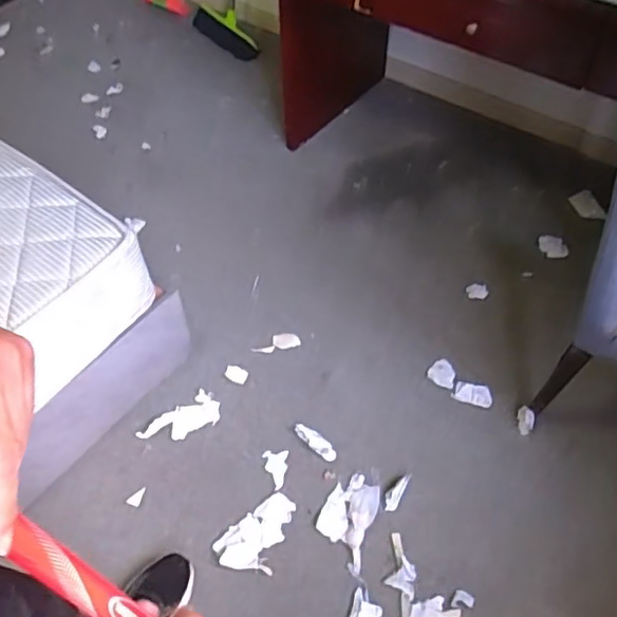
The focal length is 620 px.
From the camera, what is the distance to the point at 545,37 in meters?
1.318

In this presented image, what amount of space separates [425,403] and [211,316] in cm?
59.6

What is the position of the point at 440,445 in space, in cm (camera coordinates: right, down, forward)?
(30.3, 31.5, 142.6)

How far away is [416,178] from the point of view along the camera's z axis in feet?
6.380

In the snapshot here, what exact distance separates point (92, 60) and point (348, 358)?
5.405ft

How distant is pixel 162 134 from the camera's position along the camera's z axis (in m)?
2.072

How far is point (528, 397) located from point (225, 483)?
73.9 cm

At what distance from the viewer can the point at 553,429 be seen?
4.893 ft

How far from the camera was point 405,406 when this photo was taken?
4.879 feet

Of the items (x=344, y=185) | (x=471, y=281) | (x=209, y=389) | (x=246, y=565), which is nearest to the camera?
(x=246, y=565)

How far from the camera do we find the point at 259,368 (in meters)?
1.570

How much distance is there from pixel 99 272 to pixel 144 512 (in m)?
0.528

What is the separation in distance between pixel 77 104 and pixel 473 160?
4.678 feet

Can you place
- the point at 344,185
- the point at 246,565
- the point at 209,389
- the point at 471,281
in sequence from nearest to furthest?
the point at 246,565 < the point at 209,389 < the point at 471,281 < the point at 344,185

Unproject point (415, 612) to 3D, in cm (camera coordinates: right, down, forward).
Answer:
(20.7, 58.7, 119.7)

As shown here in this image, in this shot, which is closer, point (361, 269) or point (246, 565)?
point (246, 565)

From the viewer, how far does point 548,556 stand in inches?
51.08

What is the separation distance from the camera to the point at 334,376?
61.03 inches

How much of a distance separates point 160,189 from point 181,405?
0.769 metres

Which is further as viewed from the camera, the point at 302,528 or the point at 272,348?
the point at 272,348

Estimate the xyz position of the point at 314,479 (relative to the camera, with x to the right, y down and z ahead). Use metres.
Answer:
(0.013, 0.379, 1.376)

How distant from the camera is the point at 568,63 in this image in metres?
1.322

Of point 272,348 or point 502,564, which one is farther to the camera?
point 272,348
